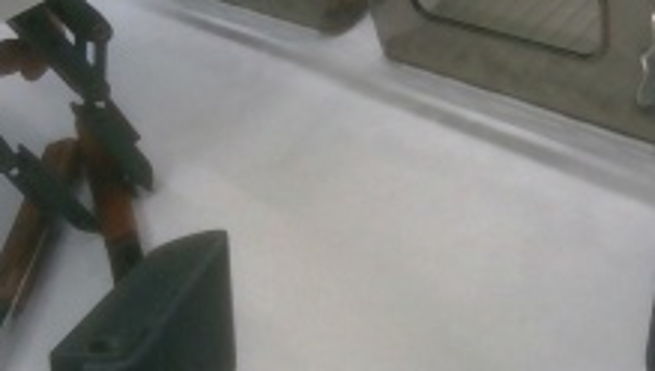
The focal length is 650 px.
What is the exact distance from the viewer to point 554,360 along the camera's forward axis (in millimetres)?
180

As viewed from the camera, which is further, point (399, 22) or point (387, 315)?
point (399, 22)

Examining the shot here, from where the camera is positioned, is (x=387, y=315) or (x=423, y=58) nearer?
(x=387, y=315)

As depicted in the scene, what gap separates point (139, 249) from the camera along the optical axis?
26.1 cm

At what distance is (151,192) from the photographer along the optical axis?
29.0 centimetres

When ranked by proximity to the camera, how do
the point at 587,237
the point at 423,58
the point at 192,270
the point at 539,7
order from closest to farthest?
the point at 192,270
the point at 587,237
the point at 539,7
the point at 423,58

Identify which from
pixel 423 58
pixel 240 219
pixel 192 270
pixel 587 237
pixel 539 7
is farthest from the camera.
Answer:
pixel 423 58

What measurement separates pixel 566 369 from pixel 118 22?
343 millimetres

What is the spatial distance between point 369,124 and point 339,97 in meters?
0.026

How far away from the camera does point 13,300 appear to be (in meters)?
0.254

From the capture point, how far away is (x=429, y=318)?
0.666 ft

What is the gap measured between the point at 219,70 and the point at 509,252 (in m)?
0.193

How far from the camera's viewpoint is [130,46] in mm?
388

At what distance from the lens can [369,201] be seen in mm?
247

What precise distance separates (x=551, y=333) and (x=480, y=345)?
22 mm

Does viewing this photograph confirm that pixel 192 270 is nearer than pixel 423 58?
Yes

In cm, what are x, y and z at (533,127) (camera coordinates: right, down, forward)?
(8.0, -2.2, 24.6)

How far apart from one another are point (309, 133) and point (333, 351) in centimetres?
11.1

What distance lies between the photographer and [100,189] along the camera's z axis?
285 millimetres

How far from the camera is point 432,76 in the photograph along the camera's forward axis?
0.944ft

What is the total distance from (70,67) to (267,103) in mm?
87

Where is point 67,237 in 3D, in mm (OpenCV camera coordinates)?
(-110, 23, 284)

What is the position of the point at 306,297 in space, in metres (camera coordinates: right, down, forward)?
(-0.007, 0.039, 0.224)
